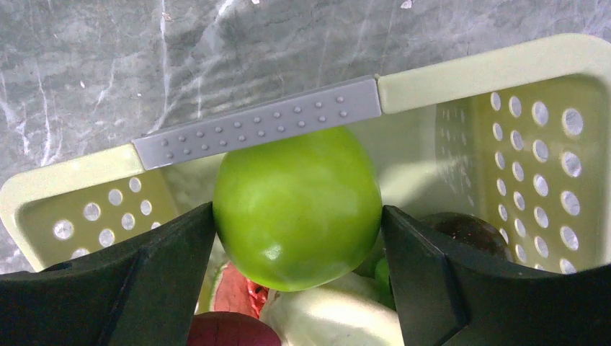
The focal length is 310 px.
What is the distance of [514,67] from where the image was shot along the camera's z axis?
82 mm

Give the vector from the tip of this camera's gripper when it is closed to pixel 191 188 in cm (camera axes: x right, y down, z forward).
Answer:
(-7.0, -0.8, 4.9)

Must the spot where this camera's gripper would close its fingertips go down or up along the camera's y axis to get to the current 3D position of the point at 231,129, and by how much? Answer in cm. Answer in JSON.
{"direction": "up", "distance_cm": 3.2}

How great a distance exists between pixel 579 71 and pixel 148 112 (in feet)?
0.645

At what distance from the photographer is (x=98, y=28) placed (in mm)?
170

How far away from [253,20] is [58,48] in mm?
115

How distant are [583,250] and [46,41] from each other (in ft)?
0.896

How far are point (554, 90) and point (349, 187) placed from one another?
0.077 meters

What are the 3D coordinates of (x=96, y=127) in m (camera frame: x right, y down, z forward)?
(-0.132, -0.027, 0.191)

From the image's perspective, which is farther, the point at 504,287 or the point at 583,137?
the point at 583,137

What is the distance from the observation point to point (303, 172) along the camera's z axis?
0.118 metres

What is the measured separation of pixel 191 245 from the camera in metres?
0.119

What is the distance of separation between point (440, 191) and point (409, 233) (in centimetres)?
8.7

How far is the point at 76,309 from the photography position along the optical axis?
0.061 meters

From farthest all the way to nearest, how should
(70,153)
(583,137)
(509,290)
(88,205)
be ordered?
(70,153), (88,205), (583,137), (509,290)

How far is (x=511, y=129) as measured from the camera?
0.444 feet

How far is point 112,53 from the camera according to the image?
0.571ft

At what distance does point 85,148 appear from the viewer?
197 millimetres

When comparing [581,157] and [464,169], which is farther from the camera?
[464,169]

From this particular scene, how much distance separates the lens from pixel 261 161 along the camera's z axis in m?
0.119

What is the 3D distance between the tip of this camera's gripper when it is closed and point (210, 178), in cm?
7.4

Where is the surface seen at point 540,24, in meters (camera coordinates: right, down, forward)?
(0.112, -0.072, 0.151)

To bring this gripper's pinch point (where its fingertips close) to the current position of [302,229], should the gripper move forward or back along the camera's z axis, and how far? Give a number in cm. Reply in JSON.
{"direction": "back", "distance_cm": 3.0}

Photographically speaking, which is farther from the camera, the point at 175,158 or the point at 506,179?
the point at 506,179

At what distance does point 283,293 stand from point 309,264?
48 millimetres

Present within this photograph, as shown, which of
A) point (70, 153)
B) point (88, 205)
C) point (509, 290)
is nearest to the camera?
point (509, 290)

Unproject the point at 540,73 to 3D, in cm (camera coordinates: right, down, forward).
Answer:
(6.1, -2.6, 8.2)
